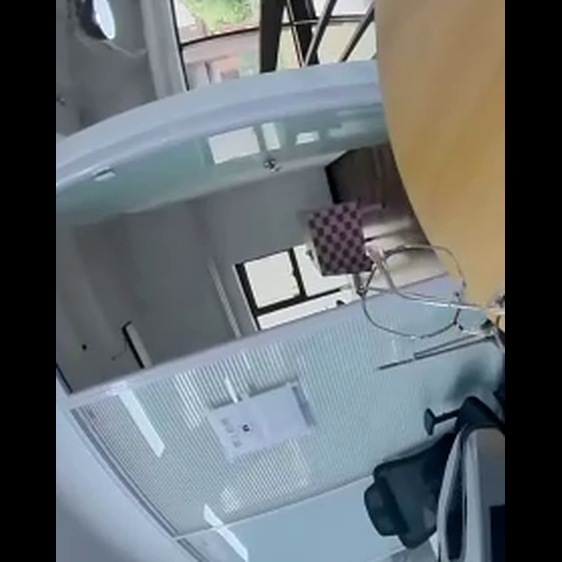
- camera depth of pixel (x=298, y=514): 162cm
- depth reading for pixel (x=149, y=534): 158cm
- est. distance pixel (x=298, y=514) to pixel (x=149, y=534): 98cm
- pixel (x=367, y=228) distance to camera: 332cm
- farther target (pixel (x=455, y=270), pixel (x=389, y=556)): Pixel (x=389, y=556)
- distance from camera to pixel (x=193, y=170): 169cm
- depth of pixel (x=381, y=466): 154cm
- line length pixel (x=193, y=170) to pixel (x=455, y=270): 151cm
